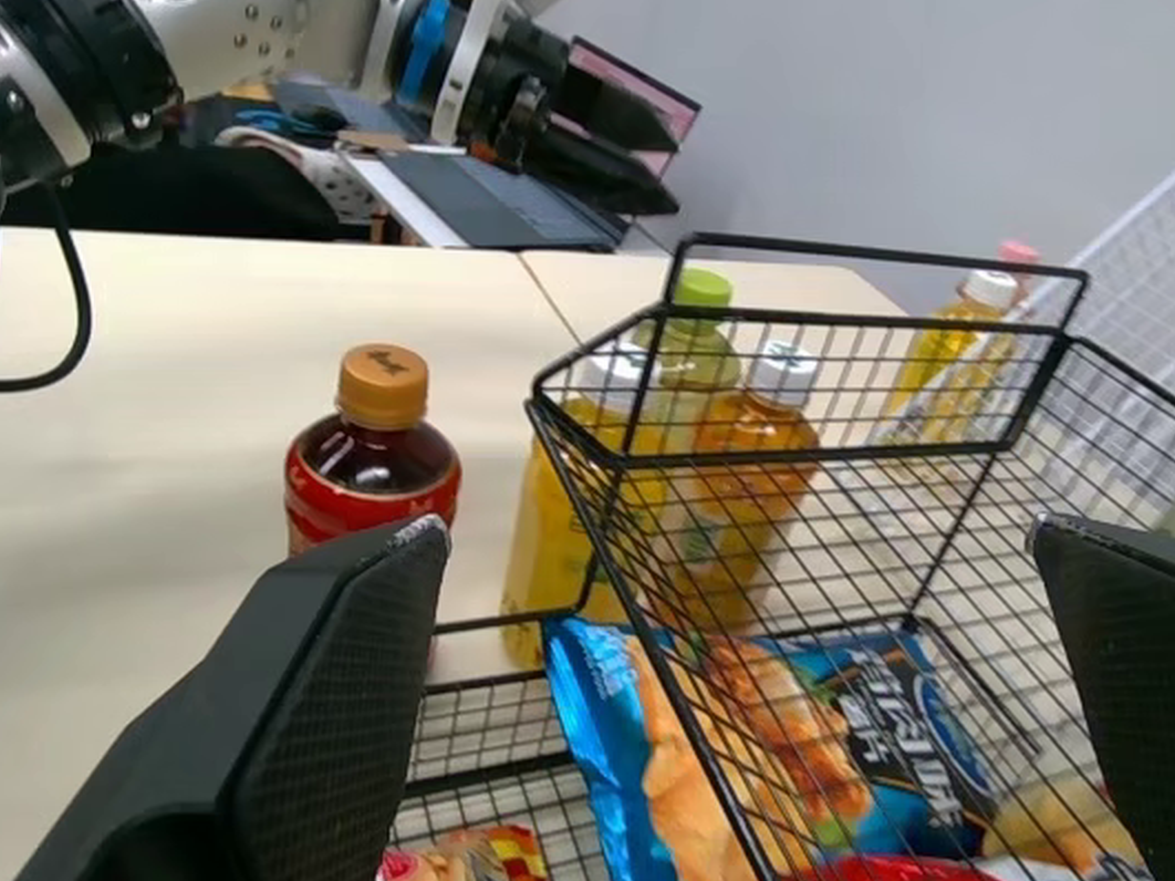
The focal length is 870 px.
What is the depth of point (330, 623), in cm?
6.9
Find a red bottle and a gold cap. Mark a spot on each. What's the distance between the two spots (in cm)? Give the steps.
Red bottle: at (372, 463), depth ≈ 31.0 cm
Gold cap: at (381, 392), depth ≈ 30.1 cm
Offset across the image ≈ 2.6 cm
Depth offset = 31.0 - 30.1 = 0.9 cm
Straight-line distance = √(offset across the image² + depth offset²) = √(2.6² + 0.9²) = 2.8 cm
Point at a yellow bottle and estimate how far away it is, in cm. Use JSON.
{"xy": [549, 556], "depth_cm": 36.6}
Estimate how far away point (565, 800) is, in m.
0.36
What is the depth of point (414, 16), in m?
0.37
